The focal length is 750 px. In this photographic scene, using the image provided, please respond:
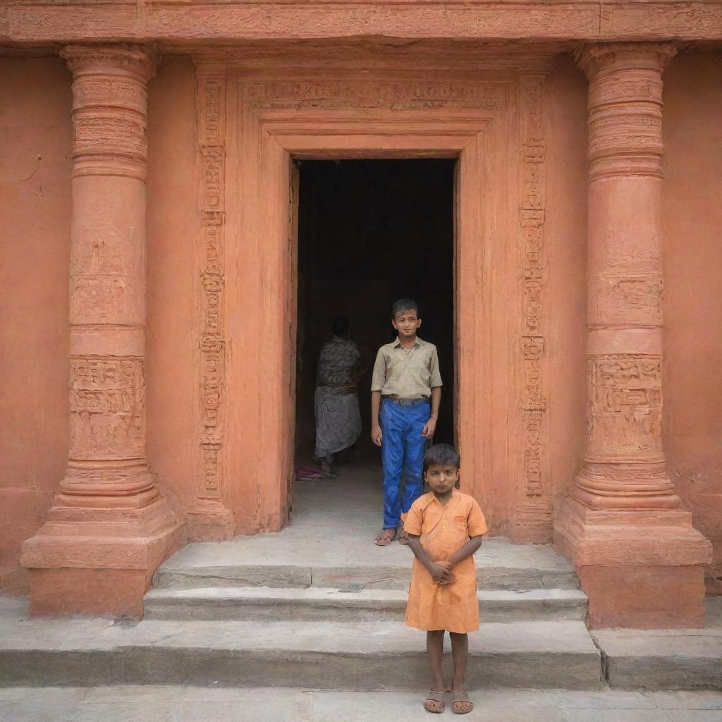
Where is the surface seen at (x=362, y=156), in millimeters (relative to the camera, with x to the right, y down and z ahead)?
(8, -1574, 5801)

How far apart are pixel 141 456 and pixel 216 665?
61.5 inches

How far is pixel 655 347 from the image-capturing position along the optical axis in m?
5.00

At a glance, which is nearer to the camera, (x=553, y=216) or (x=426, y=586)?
(x=426, y=586)

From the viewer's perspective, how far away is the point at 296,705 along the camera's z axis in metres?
4.09

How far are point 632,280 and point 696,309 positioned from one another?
30.7 inches

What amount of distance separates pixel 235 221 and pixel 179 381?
1.25m

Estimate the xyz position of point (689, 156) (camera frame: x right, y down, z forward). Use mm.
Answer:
(2380, -1480, 5473)

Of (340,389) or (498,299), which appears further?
(340,389)

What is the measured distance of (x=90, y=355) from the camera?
16.6 feet

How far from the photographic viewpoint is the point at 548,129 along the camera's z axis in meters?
5.57

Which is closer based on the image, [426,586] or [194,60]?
[426,586]

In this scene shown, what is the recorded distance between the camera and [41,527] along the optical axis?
5125 mm

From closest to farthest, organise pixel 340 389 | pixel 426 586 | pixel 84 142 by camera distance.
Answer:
1. pixel 426 586
2. pixel 84 142
3. pixel 340 389

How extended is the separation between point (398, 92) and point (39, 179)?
2.74m

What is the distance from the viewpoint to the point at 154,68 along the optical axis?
532cm

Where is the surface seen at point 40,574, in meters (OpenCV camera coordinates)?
(-2.03, 1.35, 4.79)

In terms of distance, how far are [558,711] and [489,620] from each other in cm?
75

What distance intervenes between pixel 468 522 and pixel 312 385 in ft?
21.8

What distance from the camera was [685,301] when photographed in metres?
5.44

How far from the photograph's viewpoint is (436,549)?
3844 millimetres

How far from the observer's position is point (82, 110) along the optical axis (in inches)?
201

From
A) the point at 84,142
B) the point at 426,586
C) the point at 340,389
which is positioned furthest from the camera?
the point at 340,389
